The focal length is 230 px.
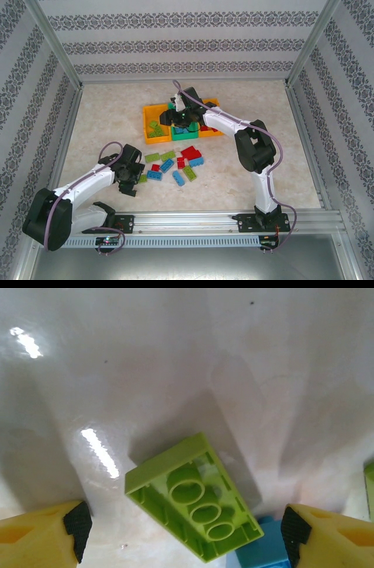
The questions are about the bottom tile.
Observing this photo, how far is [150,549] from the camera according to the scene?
11.9 cm

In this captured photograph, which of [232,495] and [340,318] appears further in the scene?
[232,495]

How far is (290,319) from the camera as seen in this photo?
6.8 centimetres

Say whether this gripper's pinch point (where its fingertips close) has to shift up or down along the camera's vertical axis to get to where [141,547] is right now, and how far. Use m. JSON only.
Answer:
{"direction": "down", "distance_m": 0.026}

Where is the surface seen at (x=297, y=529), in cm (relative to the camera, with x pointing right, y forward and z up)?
(4.1, 8.2, -3.6)

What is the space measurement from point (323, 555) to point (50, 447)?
0.092m

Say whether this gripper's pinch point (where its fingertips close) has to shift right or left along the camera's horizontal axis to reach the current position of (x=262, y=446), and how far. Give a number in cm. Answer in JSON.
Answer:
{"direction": "right", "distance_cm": 3.2}

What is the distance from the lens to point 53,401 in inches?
2.67

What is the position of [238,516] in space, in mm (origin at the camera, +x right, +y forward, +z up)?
(25, 106, -40)

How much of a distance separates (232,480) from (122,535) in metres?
0.058

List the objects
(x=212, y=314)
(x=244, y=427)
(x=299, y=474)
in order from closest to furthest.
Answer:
1. (x=212, y=314)
2. (x=244, y=427)
3. (x=299, y=474)

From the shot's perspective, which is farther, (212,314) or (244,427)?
(244,427)

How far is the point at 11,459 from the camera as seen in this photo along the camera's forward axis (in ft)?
0.248

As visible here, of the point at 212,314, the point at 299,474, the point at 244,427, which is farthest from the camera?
the point at 299,474

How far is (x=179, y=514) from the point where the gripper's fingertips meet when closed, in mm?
4

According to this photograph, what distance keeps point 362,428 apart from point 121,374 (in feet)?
0.342

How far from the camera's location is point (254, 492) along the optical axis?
0.362ft

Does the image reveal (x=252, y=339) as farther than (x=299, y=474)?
No

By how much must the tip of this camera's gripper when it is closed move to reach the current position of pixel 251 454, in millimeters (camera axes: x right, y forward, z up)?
(28, 2, 24)

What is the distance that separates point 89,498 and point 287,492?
9.4cm

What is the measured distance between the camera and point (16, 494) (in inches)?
3.29

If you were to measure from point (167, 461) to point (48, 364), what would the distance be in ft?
0.147

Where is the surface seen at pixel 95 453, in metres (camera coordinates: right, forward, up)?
(-0.031, 0.081, -0.008)

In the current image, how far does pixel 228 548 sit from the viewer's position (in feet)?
0.353

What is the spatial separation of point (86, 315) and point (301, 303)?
0.060 m

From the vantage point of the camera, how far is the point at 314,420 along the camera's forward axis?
0.303ft

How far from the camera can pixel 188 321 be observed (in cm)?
6.3
